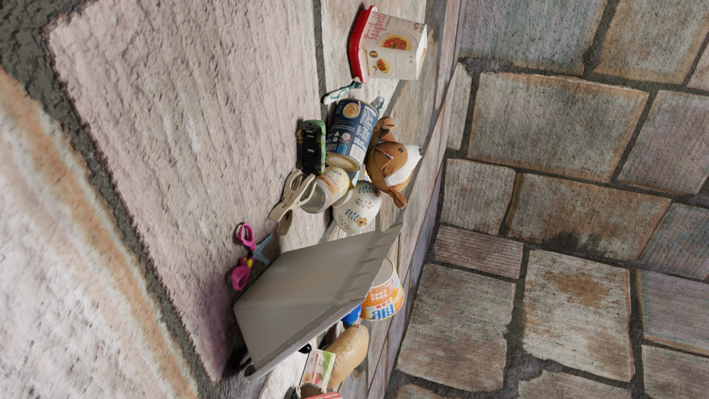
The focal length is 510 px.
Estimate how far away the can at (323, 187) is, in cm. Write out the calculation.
Opposite edges: (303, 210), (346, 171)
True size ≈ 9.6 cm
Size in pixels = sqrt((346 - 303)^2 + (210 - 171)^2) = 58 px
Distance from the camera = focal length * true size / size in pixels = 510 * 9.6 / 58 = 84.4 cm
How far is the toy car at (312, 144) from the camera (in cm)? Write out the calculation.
Opposite edges: (310, 119), (310, 174)
True size ≈ 8.3 cm
Size in pixels = 174 - 119 = 55 px
Distance from the camera = focal length * true size / size in pixels = 510 * 8.3 / 55 = 77.0 cm
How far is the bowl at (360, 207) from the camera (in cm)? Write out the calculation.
Opposite edges: (375, 187), (339, 227)
True size ≈ 10.7 cm
Size in pixels = sqrt((375 - 339)^2 + (227 - 187)^2) = 54 px
Distance from the camera = focal length * true size / size in pixels = 510 * 10.7 / 54 = 101.1 cm
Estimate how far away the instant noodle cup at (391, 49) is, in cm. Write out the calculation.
Opposite edges: (348, 44), (427, 44)
True size ≈ 14.6 cm
Size in pixels = 427 - 348 = 79 px
Distance from the camera = focal length * true size / size in pixels = 510 * 14.6 / 79 = 94.3 cm
